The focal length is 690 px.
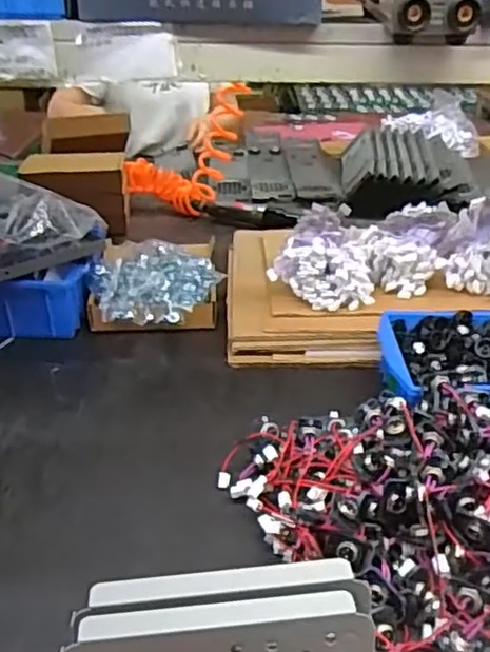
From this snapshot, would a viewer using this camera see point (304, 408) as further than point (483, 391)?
Yes

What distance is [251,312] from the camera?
92.8cm

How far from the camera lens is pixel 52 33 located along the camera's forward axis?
29.72 inches

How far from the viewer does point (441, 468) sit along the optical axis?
568 mm

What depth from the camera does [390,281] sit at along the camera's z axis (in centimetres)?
95.8

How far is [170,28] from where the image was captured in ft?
2.50

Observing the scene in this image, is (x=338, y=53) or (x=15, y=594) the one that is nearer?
(x=15, y=594)

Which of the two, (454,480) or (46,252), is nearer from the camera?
(454,480)

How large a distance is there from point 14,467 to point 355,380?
0.42 meters

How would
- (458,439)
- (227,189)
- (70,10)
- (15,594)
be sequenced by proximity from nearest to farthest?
(15,594) < (458,439) < (70,10) < (227,189)

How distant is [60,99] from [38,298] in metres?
1.07

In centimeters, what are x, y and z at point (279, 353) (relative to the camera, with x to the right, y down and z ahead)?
(4.5, 3.6, 87.2)

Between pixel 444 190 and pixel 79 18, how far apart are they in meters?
0.87

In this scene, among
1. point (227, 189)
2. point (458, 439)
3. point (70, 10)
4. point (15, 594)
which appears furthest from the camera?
point (227, 189)

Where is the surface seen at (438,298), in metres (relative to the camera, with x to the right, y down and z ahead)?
(0.267, -0.036, 0.945)

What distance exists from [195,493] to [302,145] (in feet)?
4.37

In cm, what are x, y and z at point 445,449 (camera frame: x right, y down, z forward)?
(17.7, 10.9, 59.6)

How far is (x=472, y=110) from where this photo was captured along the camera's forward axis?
2645 millimetres

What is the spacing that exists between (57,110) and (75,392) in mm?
1144

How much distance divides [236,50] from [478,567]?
583 millimetres

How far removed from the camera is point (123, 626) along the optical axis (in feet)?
1.08

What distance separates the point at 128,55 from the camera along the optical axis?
2.538 feet

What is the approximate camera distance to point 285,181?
1.58 meters
